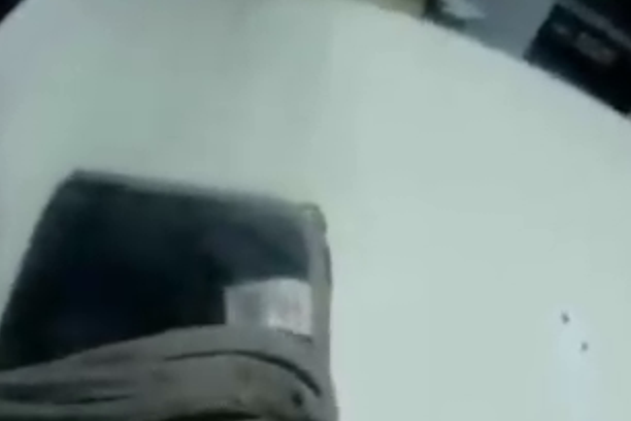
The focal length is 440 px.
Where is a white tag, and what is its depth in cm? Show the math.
Location: (279, 304)
Edges: (225, 307), (312, 307)
Apparent size = 312 - 225 = 87 px
True size ≈ 4.9 cm
Distance from the camera = focal length × true size / apparent size = 440 × 4.9 / 87 = 24.8 cm
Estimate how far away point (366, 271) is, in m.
0.304
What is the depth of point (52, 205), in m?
0.253
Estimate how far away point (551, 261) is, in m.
0.367
